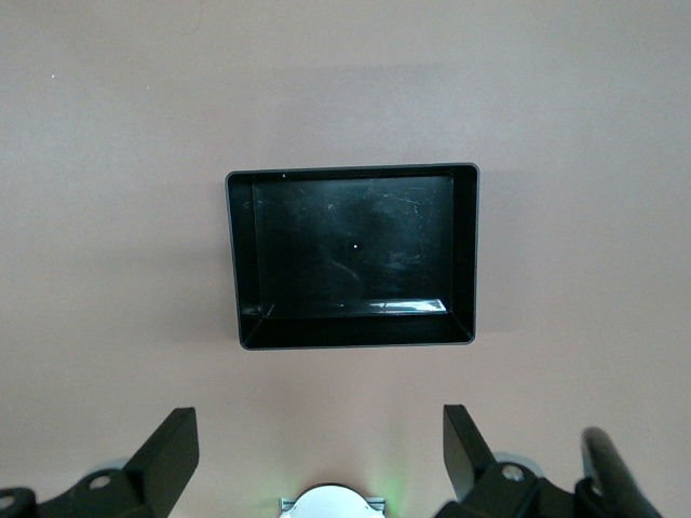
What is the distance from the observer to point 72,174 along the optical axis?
2.067ft

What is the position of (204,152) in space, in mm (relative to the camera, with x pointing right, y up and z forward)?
(-214, 161, 620)

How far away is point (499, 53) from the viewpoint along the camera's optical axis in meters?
0.579

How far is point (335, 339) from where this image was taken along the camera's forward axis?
0.588 metres

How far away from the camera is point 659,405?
67.7cm

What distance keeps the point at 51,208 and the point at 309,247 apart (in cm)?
40.5

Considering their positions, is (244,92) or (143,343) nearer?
(244,92)

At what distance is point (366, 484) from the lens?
72.3 centimetres

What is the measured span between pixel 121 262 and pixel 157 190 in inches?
5.17

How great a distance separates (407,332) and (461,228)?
16.7 cm

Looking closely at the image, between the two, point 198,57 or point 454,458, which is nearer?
point 454,458

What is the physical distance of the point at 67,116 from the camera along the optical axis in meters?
0.614

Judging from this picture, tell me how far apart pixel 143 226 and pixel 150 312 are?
14.0 centimetres

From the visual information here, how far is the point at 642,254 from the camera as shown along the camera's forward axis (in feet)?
2.064

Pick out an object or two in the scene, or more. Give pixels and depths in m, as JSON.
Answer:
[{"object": "box", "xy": [351, 329], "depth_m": 0.617}]

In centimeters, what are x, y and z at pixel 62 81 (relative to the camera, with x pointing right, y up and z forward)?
(-41.8, 26.2, 60.4)

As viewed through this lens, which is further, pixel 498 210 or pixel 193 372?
pixel 193 372

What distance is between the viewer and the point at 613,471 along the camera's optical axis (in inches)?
5.66
